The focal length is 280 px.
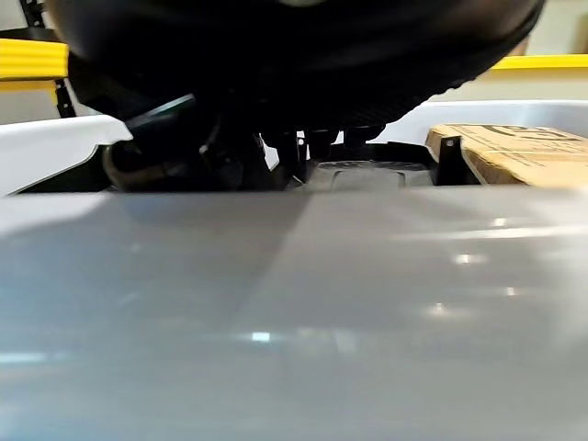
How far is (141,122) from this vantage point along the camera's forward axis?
70mm

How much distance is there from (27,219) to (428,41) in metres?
0.105

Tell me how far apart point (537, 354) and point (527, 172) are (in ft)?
0.397

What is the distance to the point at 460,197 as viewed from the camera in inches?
2.86

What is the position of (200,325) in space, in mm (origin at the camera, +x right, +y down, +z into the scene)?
(-16, 17, 49)

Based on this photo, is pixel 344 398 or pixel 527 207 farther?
pixel 527 207

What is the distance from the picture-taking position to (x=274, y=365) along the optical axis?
0.146ft

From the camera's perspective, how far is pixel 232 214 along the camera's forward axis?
0.223ft

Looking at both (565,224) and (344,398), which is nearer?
(344,398)

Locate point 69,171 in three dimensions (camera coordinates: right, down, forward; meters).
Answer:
(-0.083, -0.021, 0.103)

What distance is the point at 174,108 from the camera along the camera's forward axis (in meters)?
0.064

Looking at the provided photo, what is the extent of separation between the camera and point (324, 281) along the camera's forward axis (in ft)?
0.206

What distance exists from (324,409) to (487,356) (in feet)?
0.088

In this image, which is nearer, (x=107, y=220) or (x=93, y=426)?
(x=93, y=426)

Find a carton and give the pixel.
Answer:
(514, 152)

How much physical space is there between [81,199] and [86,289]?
33 millimetres

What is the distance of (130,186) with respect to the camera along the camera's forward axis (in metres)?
0.070

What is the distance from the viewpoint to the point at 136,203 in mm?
72
